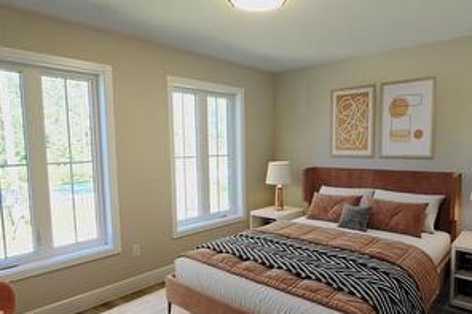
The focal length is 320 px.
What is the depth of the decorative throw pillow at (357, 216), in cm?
319.7
